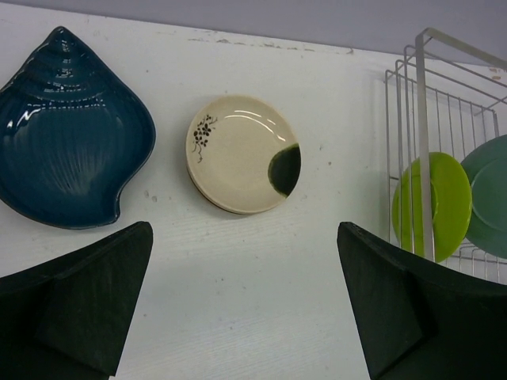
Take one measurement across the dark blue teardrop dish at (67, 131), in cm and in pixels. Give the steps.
Real span ≈ 16.8 cm
Edges: (13, 208), (120, 81)
Span in the image = √((120 − 13)² + (208 − 81)²) = 166 px
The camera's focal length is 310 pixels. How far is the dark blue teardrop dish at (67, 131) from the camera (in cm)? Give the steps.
Distance from the camera = focal length × real span / span in the image = 310 × 16.8 / 166 = 31.4 cm
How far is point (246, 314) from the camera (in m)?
0.383
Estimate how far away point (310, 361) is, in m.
0.399
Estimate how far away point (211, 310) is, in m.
0.368
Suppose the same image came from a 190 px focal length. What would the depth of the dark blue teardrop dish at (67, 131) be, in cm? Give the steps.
Distance from the camera = focal length × real span / span in the image = 190 × 16.8 / 166 = 19.2 cm
